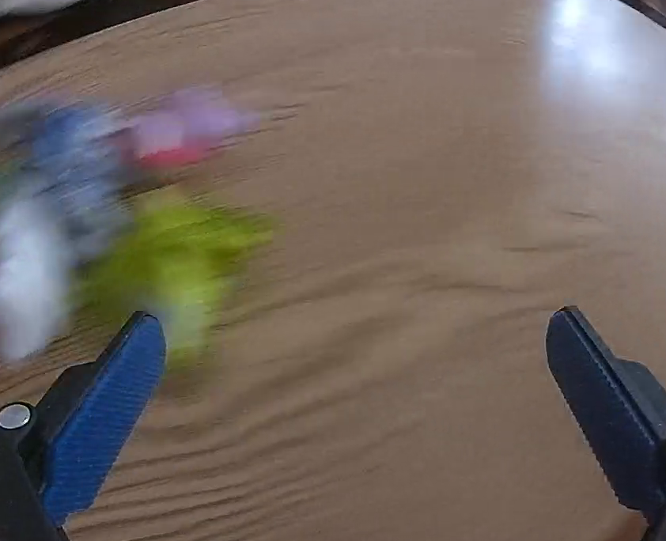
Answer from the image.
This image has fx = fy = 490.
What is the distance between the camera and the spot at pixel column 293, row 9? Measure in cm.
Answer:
42.1 centimetres
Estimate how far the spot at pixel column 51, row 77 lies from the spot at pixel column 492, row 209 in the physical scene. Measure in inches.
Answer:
15.6 inches
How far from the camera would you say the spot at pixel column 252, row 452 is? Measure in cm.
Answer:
20.6 centimetres
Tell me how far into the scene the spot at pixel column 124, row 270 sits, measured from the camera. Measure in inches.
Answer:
8.7 inches
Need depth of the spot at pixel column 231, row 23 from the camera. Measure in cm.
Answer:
41.0 centimetres
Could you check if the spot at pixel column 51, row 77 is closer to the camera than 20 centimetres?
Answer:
no
